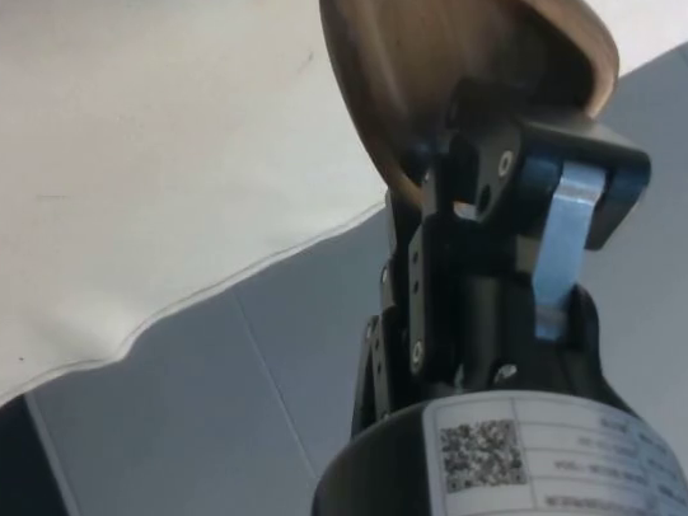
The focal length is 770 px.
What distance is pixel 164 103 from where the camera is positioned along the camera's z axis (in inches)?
13.11

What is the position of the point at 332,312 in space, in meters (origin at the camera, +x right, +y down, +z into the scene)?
(-0.018, 0.085, 1.210)

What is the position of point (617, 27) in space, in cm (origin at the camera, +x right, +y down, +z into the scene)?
(16.8, -14.1, 48.8)

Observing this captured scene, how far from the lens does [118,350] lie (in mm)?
642

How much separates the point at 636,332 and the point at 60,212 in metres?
0.932

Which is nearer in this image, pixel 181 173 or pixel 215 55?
pixel 215 55

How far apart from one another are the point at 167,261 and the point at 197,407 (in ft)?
2.544

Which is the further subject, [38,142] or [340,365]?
[340,365]

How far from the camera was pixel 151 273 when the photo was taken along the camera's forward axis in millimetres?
528

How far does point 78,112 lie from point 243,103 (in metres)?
0.080

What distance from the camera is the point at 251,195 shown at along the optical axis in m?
0.474

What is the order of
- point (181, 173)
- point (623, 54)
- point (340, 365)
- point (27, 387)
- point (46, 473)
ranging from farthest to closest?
point (46, 473)
point (340, 365)
point (27, 387)
point (623, 54)
point (181, 173)

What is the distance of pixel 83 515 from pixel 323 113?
3.537ft

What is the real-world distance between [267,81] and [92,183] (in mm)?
98

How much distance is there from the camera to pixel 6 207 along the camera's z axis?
35.5 centimetres

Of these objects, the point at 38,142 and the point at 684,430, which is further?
the point at 684,430

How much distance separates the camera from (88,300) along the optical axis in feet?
1.702

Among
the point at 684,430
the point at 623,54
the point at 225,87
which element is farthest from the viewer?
the point at 684,430

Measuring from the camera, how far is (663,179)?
114.5cm

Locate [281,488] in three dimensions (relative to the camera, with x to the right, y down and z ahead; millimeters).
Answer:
(-97, 359, 1191)

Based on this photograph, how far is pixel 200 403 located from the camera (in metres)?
1.244

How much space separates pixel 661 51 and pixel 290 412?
806mm

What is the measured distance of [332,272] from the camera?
121.8cm
